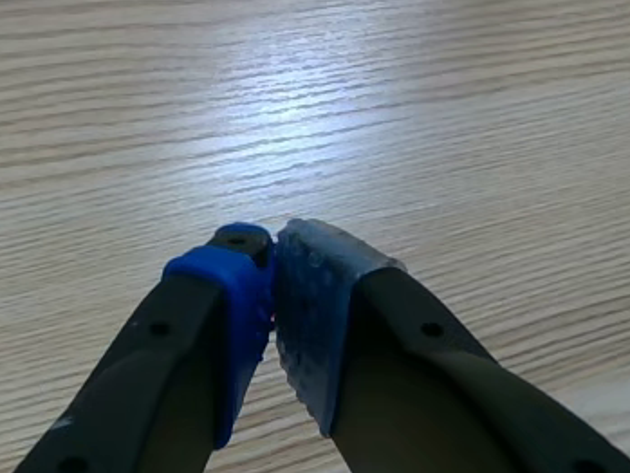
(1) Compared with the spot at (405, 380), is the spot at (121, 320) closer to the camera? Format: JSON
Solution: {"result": false}
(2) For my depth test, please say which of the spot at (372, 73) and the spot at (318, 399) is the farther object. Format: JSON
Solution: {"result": "spot at (372, 73)"}
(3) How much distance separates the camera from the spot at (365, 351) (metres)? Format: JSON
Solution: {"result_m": 0.100}
